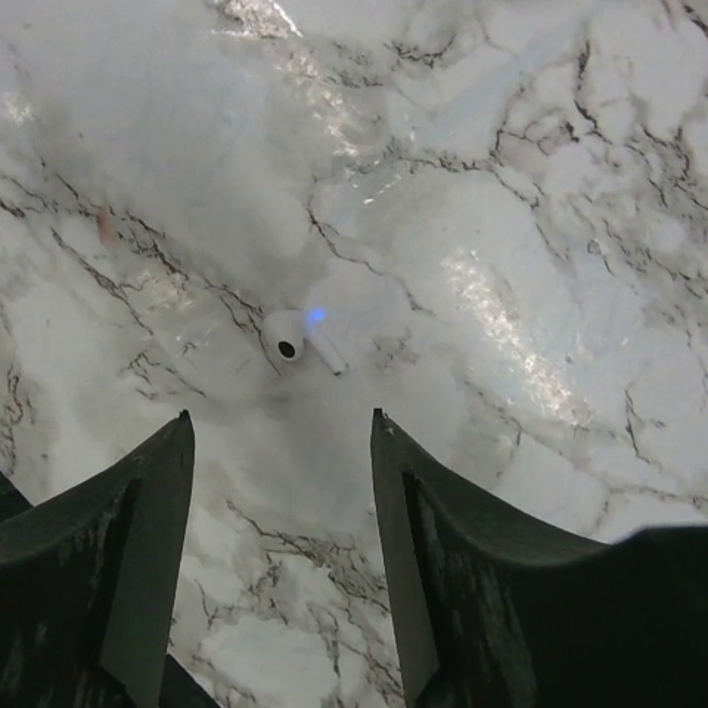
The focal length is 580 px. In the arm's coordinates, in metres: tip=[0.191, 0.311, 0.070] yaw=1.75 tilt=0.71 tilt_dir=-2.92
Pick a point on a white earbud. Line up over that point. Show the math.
White earbud: pixel (286, 328)
Going straight down, the gripper lands at: (292, 388)
Offset right in the picture ~ -0.001 m
Offset up in the picture ~ 0.022 m
Picture right, in the arm's axes = (cos(yaw), sin(yaw)) = (cos(1.75), sin(1.75)) = (-0.178, 0.984)
Picture up, in the arm's axes = (-sin(yaw), cos(yaw)) = (-0.984, -0.178)
Move = offset right * picture right + offset up * picture up = -0.001 * (-0.178, 0.984) + 0.022 * (-0.984, -0.178) = (-0.021, -0.005) m
Target = tip + move = (0.191, 0.311) + (-0.021, -0.005) = (0.170, 0.306) m
Distance to move = sqrt((-0.021)**2 + (-0.005)**2) = 0.022 m
Already lined up (within 0.02 m)? 0.022 >= 0.02, so no
